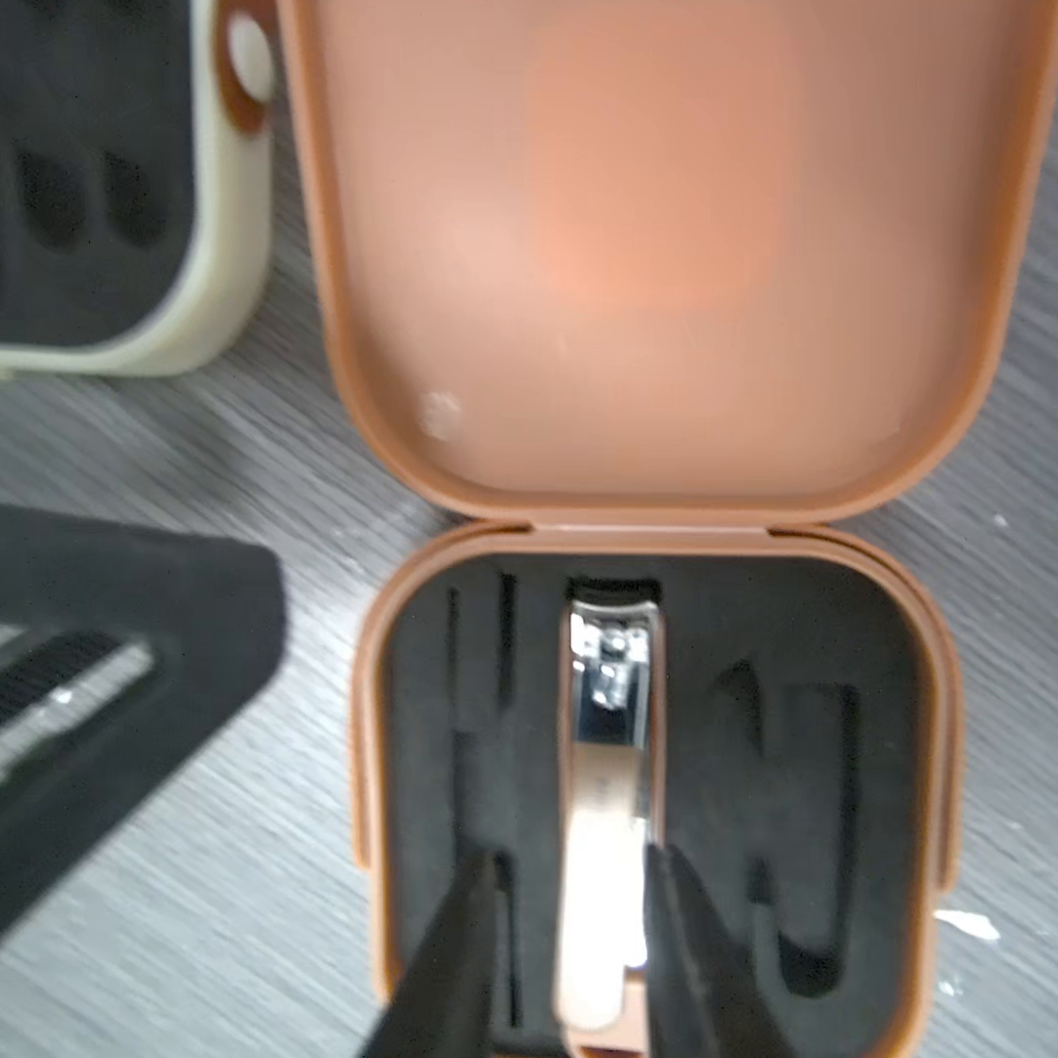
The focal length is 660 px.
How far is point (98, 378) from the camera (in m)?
0.133
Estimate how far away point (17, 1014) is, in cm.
15.1
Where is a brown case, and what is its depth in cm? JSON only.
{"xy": [934, 724], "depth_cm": 11.1}
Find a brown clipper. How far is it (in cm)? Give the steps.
Position in the image: (608, 774)
Endpoints: (562, 832), (658, 834)
Span in the image = sqrt((658 - 562)**2 + (834 - 832)**2) = 96 px
Actual span ~ 1.7 cm
Distance from the camera = focal length * actual span / span in the image = 660 * 1.7 / 96 = 11.7 cm
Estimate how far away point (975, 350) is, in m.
0.097
